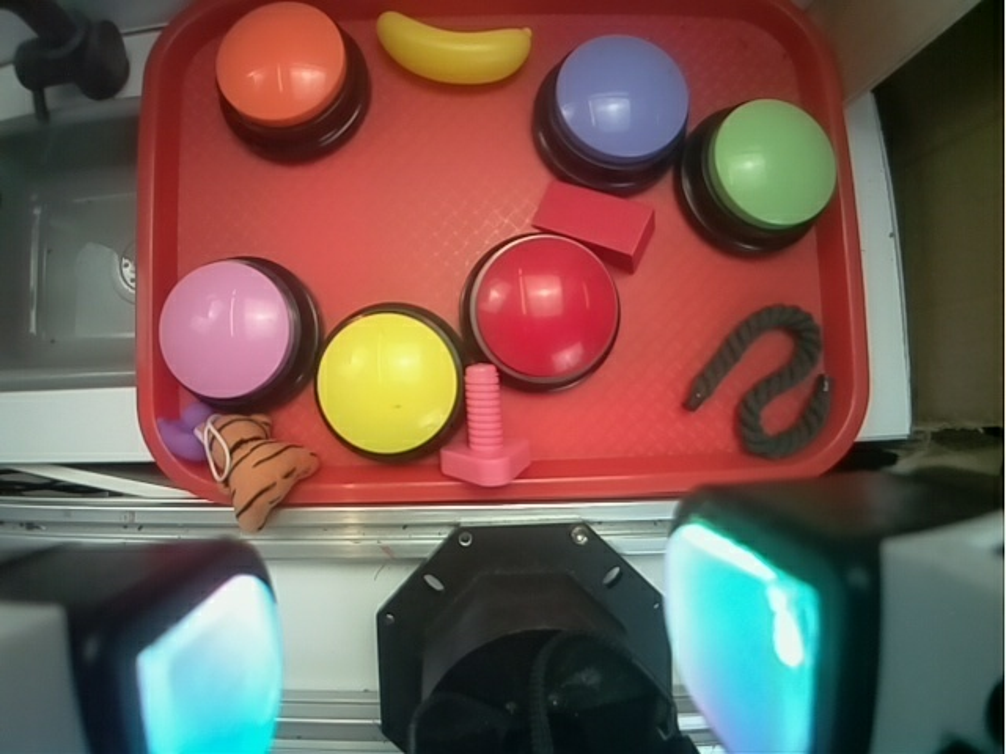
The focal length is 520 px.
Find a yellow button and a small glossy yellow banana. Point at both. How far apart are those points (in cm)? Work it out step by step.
Yellow button: pixel (389, 379), depth ≈ 26.2 cm
Small glossy yellow banana: pixel (453, 47), depth ≈ 27.7 cm
Gap across the image ≈ 18.6 cm
Depth gap = 27.7 − 26.2 = 1.5 cm
Distance = √(gap across the image² + depth gap²) = √(18.6² + 1.5²) = 18.7 cm
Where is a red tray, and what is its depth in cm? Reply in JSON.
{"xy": [426, 189], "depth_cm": 29.3}
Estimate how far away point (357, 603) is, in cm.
29.1
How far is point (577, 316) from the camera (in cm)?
26.9
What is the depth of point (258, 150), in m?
0.286
